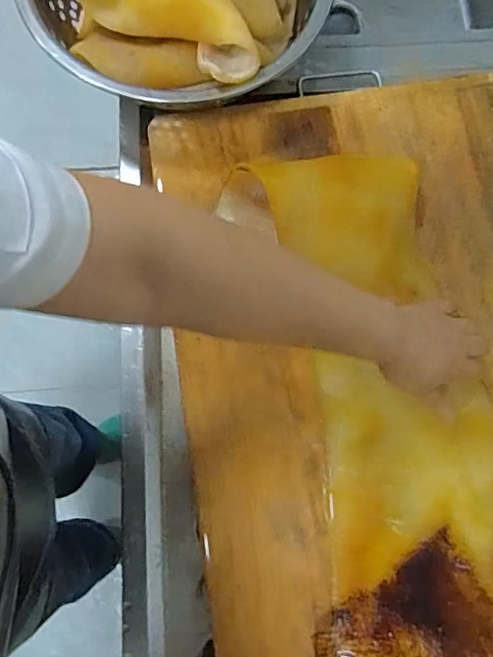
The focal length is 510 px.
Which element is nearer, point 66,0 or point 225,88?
point 225,88

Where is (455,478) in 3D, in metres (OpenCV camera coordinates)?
(0.197, 0.140, 0.464)

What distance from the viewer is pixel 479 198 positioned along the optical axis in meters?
0.541

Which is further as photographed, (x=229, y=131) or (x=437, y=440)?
(x=229, y=131)

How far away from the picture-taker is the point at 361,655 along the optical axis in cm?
39.8

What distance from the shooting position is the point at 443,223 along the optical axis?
534 mm

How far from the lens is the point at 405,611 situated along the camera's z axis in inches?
16.30

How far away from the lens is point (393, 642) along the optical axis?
15.72 inches

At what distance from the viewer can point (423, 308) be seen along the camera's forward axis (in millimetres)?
441

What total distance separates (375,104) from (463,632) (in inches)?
20.85

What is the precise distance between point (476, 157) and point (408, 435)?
0.315 metres

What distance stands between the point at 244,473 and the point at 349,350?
179 mm

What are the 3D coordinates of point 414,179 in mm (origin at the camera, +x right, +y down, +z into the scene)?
(171, -150, 508)

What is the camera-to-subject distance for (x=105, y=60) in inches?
21.83

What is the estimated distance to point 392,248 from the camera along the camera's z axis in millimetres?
489

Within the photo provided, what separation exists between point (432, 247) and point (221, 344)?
9.58 inches

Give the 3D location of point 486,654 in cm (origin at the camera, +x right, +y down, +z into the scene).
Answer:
(18.6, 25.2, 38.2)

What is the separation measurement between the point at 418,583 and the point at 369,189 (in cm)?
35.9

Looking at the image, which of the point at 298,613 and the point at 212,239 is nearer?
the point at 212,239

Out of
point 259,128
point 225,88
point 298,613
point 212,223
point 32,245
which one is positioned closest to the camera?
point 32,245

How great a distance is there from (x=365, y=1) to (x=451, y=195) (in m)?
0.587

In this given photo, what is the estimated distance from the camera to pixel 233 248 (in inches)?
12.15

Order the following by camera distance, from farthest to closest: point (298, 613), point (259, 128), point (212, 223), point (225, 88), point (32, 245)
point (259, 128), point (225, 88), point (298, 613), point (212, 223), point (32, 245)
